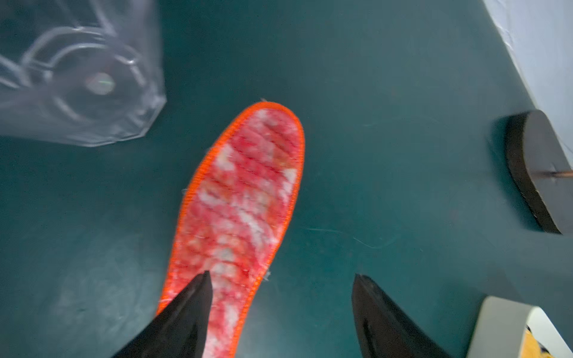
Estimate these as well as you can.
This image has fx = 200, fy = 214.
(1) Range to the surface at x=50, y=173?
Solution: 10.7 cm
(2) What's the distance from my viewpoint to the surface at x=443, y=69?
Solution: 24.7 cm
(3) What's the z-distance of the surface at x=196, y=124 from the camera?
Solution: 13.7 cm
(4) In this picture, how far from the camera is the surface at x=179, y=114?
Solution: 13.3 cm
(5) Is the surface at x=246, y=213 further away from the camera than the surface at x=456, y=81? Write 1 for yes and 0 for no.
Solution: 0
